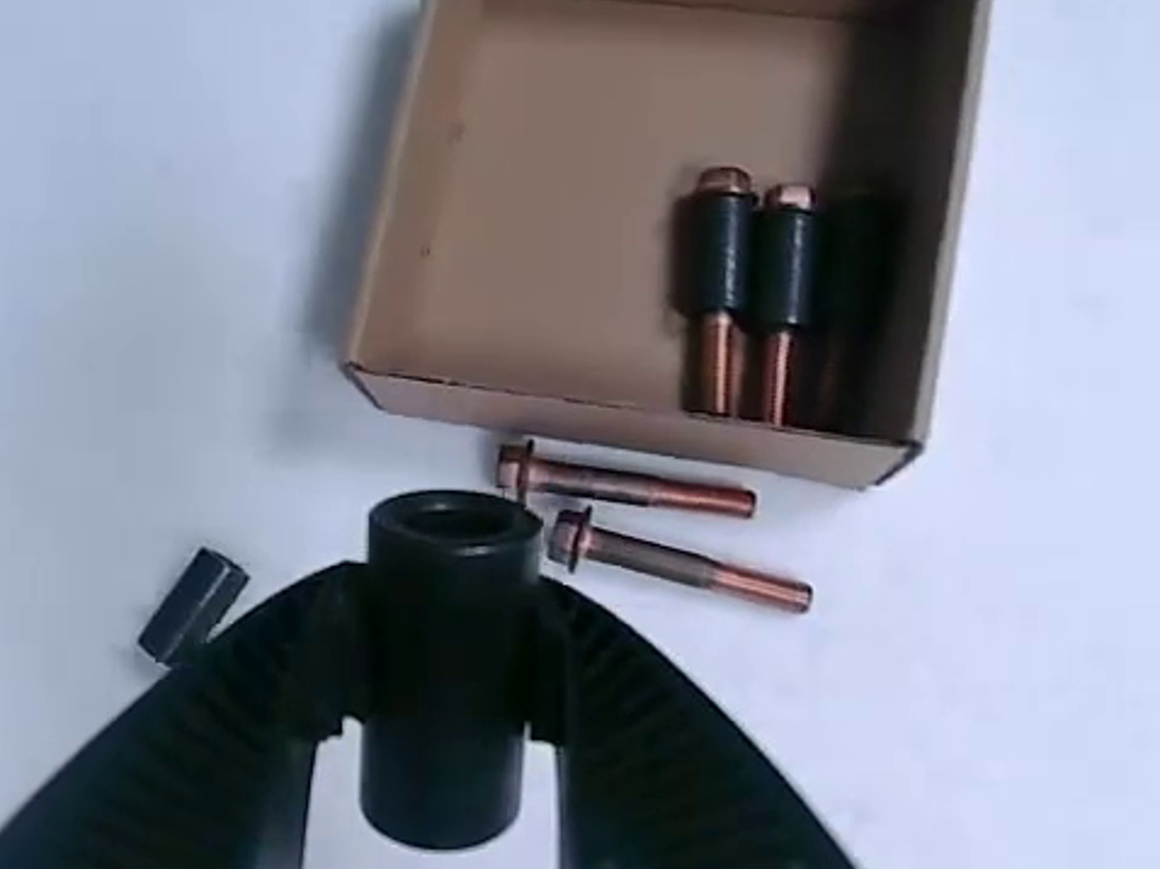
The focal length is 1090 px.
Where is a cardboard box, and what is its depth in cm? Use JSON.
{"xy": [564, 185], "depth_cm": 33.7}
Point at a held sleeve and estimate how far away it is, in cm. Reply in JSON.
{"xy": [447, 663], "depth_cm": 12.7}
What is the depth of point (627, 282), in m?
0.329
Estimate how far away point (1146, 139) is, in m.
0.312
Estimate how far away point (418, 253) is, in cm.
32.9
